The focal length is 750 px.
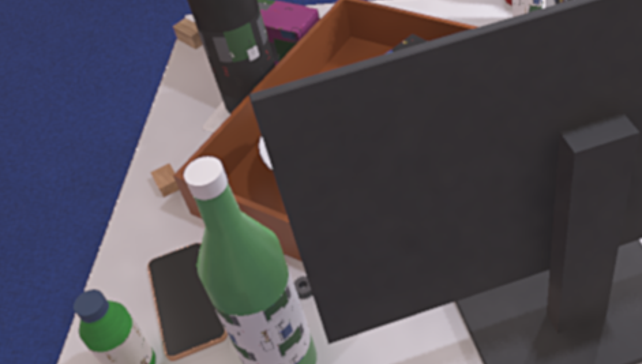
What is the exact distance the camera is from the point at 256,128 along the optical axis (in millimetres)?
1028

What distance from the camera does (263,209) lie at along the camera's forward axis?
861 mm

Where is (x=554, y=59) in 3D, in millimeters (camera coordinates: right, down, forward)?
(169, -89, 529)

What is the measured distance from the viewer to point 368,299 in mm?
683

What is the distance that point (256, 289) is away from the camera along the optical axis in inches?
25.89

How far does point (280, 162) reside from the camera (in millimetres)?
535

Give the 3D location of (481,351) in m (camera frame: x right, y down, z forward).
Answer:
(0.165, 0.172, 0.769)

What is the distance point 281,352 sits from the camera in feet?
2.414

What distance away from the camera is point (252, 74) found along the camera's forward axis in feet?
3.360

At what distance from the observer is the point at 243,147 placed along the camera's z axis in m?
1.016

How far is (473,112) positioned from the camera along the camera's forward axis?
54.7cm
